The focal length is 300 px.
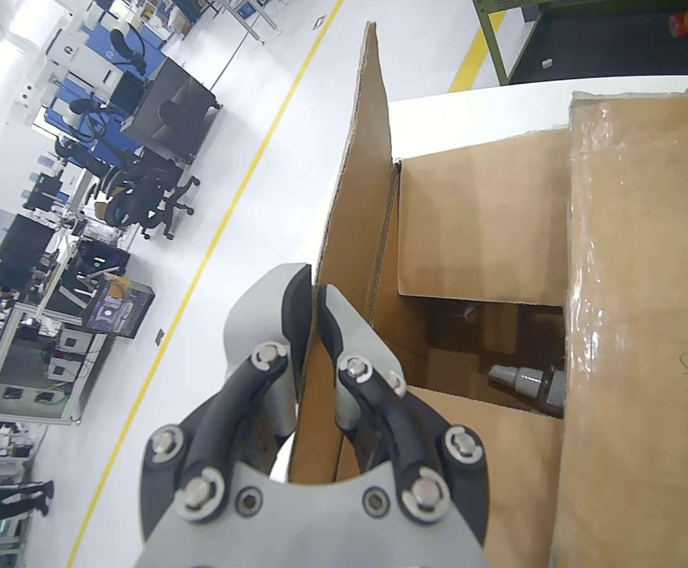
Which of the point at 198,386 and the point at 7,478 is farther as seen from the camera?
the point at 7,478

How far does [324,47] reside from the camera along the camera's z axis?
223.9cm

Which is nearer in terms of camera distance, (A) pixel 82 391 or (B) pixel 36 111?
(A) pixel 82 391

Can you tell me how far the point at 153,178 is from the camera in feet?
8.557

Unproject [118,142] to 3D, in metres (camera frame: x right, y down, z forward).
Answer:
(-2.619, -1.661, 3.185)

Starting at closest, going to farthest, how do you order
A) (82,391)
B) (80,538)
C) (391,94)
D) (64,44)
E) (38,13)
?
(391,94) → (80,538) → (64,44) → (82,391) → (38,13)

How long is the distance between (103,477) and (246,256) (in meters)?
2.110

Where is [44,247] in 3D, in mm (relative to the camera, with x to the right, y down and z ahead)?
(-2925, -367, 2564)

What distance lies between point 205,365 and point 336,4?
296.0cm

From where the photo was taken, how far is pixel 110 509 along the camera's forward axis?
1.833 metres

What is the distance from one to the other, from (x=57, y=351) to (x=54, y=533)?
1.744m

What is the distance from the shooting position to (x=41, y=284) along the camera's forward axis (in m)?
2.522

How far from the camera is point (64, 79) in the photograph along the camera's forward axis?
8.530 feet

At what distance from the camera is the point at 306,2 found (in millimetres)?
2769

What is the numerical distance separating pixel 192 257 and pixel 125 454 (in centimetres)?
156.0

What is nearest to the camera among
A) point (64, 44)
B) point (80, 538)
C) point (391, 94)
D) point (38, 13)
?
point (391, 94)

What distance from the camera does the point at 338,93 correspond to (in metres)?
1.893

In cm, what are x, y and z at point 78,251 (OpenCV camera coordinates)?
(-277.4, -34.4, 281.4)

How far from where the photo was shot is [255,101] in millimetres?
2673

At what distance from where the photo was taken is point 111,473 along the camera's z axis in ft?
6.494

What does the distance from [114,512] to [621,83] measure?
2.992 m

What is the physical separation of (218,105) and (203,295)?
240.6 centimetres

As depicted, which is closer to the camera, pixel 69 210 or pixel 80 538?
pixel 80 538
